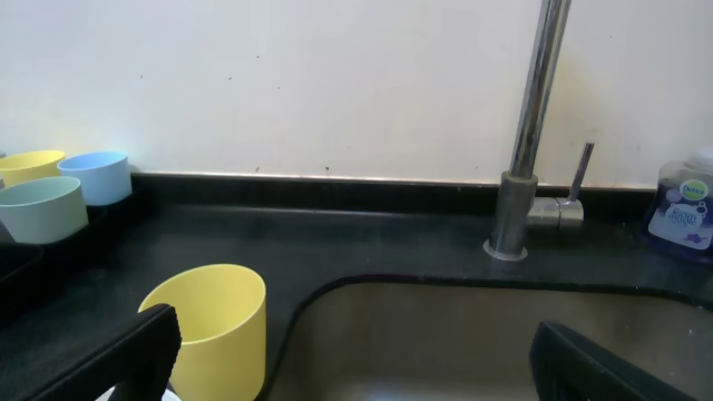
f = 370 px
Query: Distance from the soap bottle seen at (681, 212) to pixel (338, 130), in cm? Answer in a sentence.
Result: The distance of pixel (338, 130) from the soap bottle seen at (681, 212) is about 41.0cm.
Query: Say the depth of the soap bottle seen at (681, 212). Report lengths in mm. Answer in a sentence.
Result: The range from the camera to the soap bottle seen at (681, 212) is 408mm.
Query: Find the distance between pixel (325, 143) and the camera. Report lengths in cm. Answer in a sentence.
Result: The estimated depth of pixel (325, 143) from the camera is 48.8cm.
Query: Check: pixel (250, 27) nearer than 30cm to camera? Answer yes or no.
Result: No.
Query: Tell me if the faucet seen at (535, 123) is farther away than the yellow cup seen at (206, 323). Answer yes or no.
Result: Yes.
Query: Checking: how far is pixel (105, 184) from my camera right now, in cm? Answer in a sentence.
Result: The distance between the lens and pixel (105, 184) is 44.6cm.
